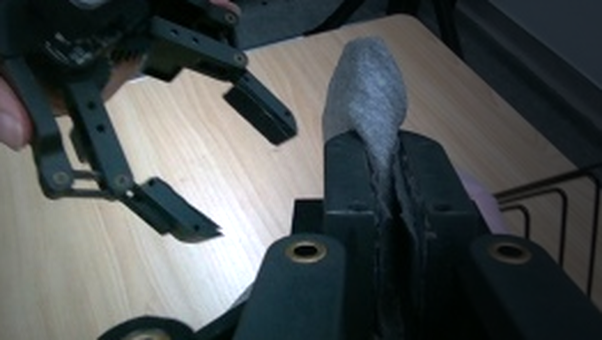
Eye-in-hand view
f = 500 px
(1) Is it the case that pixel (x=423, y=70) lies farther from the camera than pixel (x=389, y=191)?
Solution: Yep.
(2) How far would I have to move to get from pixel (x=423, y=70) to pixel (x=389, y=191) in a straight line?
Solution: About 580 mm.
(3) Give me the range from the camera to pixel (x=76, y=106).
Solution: About 210 mm.
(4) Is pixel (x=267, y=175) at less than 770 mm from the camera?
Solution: Yep.
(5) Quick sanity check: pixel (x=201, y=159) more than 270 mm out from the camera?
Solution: Yep.
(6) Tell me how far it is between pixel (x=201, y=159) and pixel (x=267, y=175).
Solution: About 72 mm.
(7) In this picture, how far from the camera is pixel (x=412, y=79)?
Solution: About 629 mm.
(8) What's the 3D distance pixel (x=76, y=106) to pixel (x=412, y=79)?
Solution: About 488 mm.
